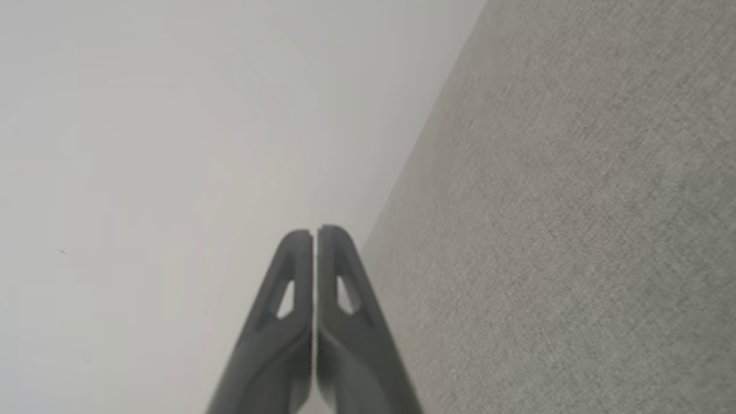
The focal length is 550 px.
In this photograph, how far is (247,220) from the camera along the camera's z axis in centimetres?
71.1

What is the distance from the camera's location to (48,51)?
1.784 ft

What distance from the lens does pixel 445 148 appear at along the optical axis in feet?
1.267

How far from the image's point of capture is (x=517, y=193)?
0.936 ft

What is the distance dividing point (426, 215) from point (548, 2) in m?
0.157

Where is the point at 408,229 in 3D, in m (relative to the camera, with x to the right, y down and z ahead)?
(0.030, 0.016, 0.415)

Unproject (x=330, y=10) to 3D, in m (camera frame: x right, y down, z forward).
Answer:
(-0.039, -0.212, 0.574)

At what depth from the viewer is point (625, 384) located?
0.668 ft

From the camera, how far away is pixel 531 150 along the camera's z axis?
28.2 centimetres

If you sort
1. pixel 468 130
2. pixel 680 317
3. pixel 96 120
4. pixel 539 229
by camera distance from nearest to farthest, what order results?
pixel 680 317 < pixel 539 229 < pixel 468 130 < pixel 96 120

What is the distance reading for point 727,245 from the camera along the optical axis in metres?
0.177

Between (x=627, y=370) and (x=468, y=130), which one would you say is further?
(x=468, y=130)

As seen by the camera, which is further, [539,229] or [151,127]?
[151,127]

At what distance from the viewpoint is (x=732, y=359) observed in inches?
6.74

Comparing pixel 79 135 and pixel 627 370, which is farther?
pixel 79 135

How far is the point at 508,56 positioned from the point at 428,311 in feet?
0.529

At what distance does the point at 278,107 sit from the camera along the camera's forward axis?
0.627m

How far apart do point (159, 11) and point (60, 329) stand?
19.64 inches

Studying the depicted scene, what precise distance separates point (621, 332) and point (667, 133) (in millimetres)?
72

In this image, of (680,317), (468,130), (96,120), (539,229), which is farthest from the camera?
(96,120)

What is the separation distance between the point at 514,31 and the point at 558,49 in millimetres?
56

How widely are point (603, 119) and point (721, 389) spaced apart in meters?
0.109

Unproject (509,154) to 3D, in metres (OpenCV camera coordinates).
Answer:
(0.075, -0.028, 0.300)
